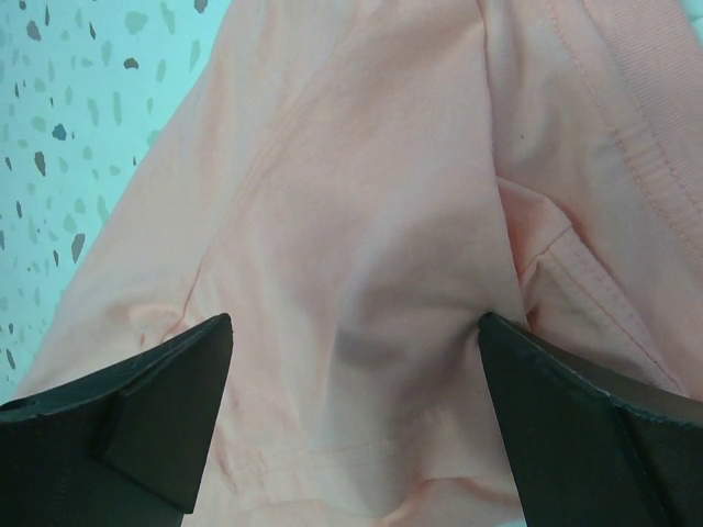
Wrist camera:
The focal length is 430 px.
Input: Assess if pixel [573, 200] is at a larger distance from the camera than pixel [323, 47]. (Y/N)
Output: N
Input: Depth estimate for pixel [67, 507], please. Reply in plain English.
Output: The depth of pixel [67, 507] is 68 mm.
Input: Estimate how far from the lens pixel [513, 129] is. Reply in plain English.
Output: Pixel [513, 129] sits 130 mm from the camera.
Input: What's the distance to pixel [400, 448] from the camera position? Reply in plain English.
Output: In this image, the depth of pixel [400, 448] is roughly 163 mm.
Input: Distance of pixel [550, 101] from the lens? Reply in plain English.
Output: Pixel [550, 101] is at a depth of 125 mm.
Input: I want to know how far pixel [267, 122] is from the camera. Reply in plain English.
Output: The scene depth at pixel [267, 122] is 178 mm.
